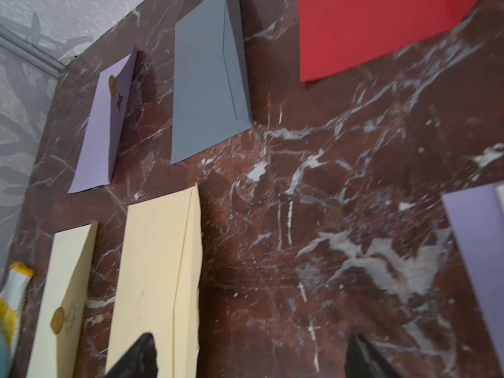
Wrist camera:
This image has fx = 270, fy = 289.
**Question:** lateral offset of the lavender-edged envelope at column 113, row 88 from the gripper fingers? Report lengths in centimeters. Leave out the unit. Count right as positive.
**Answer:** -18.6

**Question:** How much left-right adjustment before the fingers are lined up with the lilac sheet at column 472, row 206? Report lengths in centimeters. Leave out the unit. Use signs: + is right.
**Answer:** 12.6

**Question:** I want to point straight at the lavender-edged envelope at column 113, row 88. In my camera view, up or down?
**Answer:** up

**Question:** Based on the wrist camera image, which vertical direction must the end effector shift to point directly at the lilac sheet at column 472, row 206?
**Answer:** up

